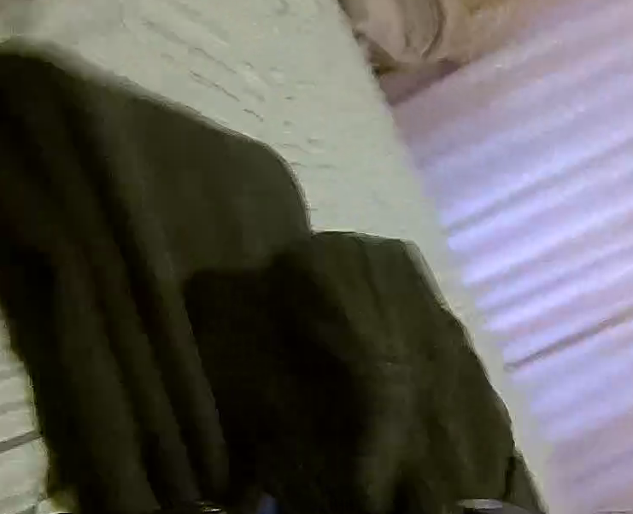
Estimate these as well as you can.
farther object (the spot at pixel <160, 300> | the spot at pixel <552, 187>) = spot at pixel <552, 187>
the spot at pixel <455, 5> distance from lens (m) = 1.9
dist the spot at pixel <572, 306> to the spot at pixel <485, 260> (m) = 0.3
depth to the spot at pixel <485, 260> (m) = 1.9
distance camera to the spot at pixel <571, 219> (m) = 1.9
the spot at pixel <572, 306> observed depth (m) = 1.8
